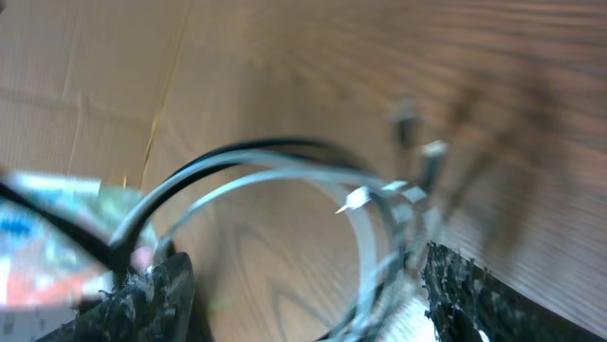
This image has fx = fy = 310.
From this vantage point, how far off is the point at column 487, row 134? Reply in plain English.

It's roughly 0.190 m from the lens.

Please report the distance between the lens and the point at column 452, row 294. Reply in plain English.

Around 0.071 m.

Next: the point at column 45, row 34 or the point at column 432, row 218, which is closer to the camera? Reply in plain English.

The point at column 432, row 218 is nearer.

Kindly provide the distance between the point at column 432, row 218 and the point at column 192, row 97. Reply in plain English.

Just about 0.580 m.

